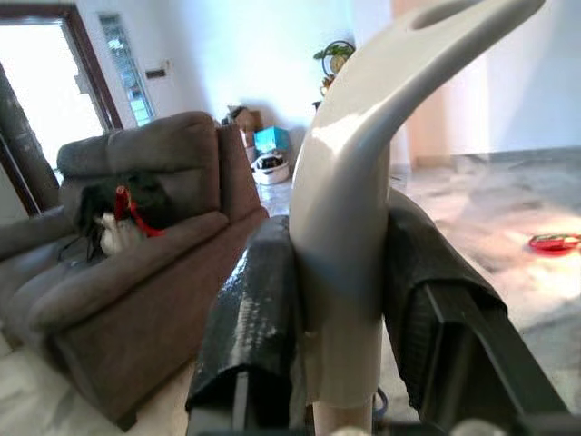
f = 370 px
I need the actual distance from the spot at pixel (227, 283) to the spot at pixel (373, 167), not the on-screen one. In centimeters, please. Reply in plain English.
About 3.3 cm.
I need the actual distance from the spot at pixel (291, 271) to the spot at pixel (327, 391), not the on-screen one. In centimeters, please. Reply in plain English.
About 4.5 cm.
I need the actual distance from the spot at pixel (328, 376) to the spot at pixel (418, 30), not the on-screen one. In centimeters, please. Reply in plain English.
About 7.8 cm.
For this image, is the spot at pixel (227, 283) less than 3 cm away from the camera?
No
Is the spot at pixel (328, 376) or is the spot at pixel (401, 122) the farther one from the camera? Reply in plain English.
Farther: the spot at pixel (328, 376)
Camera-wise, the spot at pixel (327, 391) or the spot at pixel (418, 30), which is closer? Reply in plain English.
It looks like the spot at pixel (418, 30) is nearer.
Estimate the camera's range to the spot at pixel (373, 167). In centimeters, please. Reply in plain English.
Its depth is about 6.4 cm.
